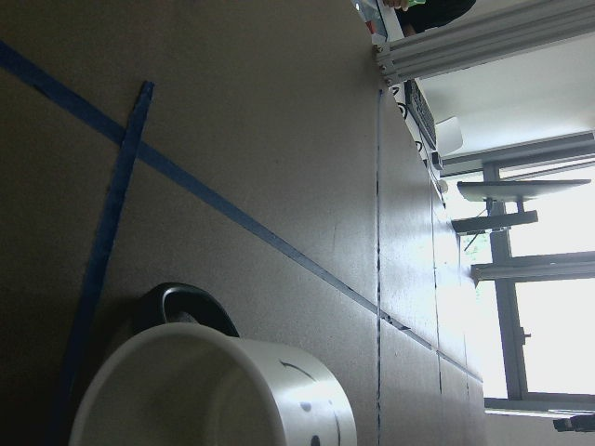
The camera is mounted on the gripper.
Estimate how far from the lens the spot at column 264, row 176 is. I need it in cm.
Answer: Approximately 32.7 cm.
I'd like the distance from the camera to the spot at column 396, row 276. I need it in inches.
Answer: It's roughly 24.7 in from the lens.
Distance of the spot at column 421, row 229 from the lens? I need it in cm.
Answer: It's about 82.7 cm away.
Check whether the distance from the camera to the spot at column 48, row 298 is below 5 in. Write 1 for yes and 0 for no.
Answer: 0
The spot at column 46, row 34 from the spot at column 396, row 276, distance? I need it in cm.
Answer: It comes to 53.5 cm.
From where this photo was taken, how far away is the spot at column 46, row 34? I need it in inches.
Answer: I'd estimate 7.1 in.
